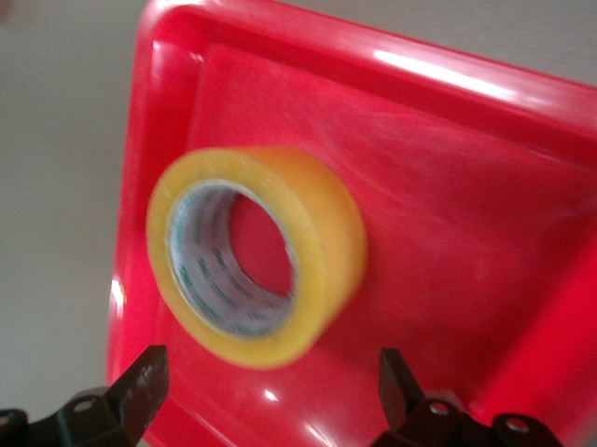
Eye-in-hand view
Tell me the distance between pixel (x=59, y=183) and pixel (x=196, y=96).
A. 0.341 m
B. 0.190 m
B. 0.190 m
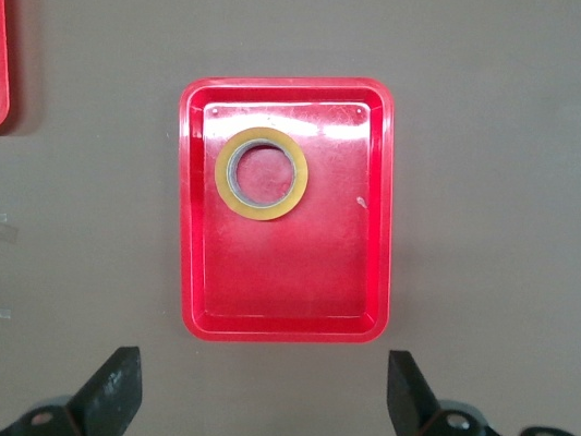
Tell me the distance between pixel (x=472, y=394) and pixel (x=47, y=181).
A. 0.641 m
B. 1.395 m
A. 0.641 m
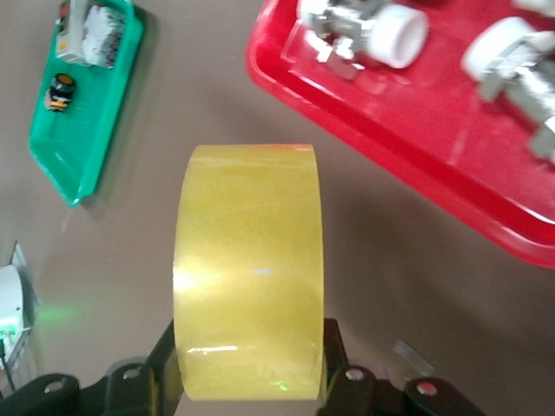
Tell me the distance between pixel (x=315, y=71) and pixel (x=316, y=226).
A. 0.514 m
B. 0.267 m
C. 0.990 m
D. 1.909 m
B. 0.267 m
